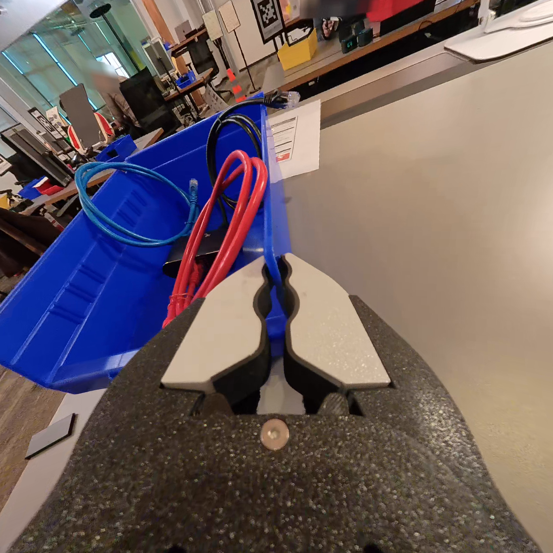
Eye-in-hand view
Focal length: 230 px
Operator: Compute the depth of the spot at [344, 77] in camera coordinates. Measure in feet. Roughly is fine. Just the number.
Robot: 5
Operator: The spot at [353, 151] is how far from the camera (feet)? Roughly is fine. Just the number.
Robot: 1
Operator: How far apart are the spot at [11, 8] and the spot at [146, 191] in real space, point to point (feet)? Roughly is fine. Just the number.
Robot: 25
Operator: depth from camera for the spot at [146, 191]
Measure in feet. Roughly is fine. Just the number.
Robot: 1
